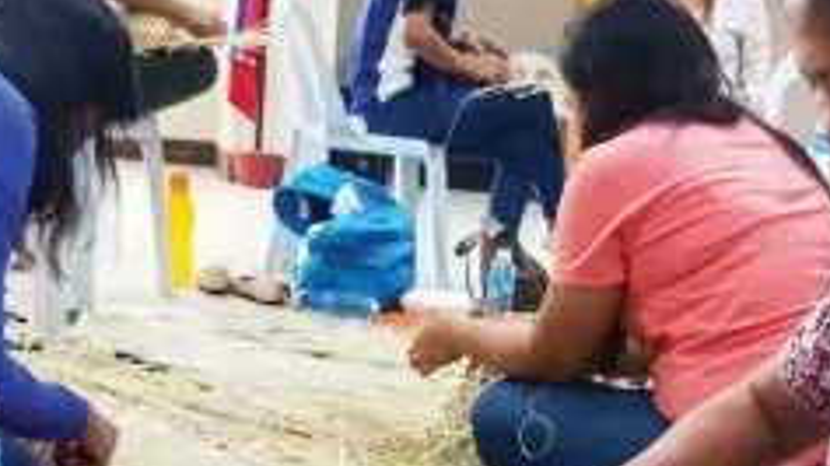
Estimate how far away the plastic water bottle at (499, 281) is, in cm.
354.7
